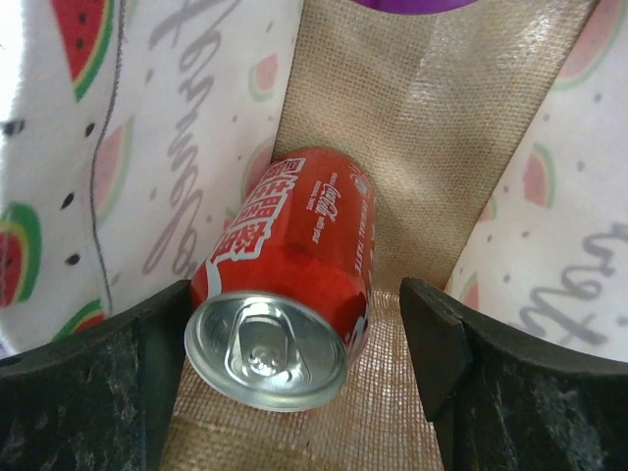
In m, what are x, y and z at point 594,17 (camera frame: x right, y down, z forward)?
(0.106, -0.084, 0.145)

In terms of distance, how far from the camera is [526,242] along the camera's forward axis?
158 mm

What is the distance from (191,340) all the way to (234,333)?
1.3 cm

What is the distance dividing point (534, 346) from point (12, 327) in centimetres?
11.0

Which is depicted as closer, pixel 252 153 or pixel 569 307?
pixel 569 307

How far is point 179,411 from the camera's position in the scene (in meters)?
0.14

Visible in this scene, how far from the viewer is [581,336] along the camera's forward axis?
11.6 centimetres

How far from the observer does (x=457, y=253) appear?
21.6cm

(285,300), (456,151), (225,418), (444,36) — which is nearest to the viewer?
(285,300)

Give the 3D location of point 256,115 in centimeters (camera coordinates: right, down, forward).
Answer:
(-2.5, -5.1, 16.2)

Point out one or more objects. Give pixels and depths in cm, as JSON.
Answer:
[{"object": "red beverage can", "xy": [294, 240], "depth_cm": 12.4}]

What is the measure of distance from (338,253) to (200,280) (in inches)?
1.76

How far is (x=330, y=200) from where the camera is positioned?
14.9cm

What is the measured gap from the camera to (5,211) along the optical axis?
0.07 m

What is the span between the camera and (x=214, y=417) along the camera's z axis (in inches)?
5.48

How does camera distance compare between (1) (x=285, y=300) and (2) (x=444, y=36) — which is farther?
(2) (x=444, y=36)

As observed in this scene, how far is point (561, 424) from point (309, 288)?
0.225 ft

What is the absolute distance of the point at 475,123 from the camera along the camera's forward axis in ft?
0.58
